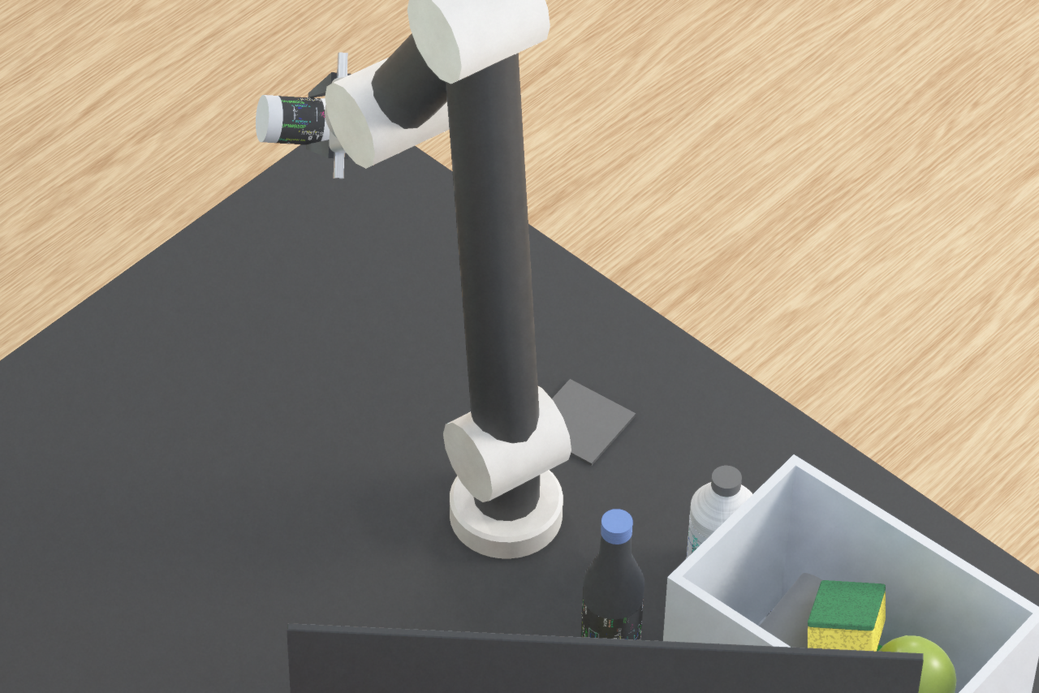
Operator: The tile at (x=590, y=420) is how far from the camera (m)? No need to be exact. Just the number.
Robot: 3.9
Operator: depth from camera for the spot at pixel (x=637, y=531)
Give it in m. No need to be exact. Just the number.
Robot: 3.8
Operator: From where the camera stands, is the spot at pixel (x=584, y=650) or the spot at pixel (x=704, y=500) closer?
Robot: spot at pixel (x=584, y=650)
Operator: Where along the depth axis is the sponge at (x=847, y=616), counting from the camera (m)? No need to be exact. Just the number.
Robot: 3.4
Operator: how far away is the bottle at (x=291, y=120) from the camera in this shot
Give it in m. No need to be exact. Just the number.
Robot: 3.7
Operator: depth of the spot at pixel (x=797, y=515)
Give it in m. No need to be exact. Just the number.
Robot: 3.6
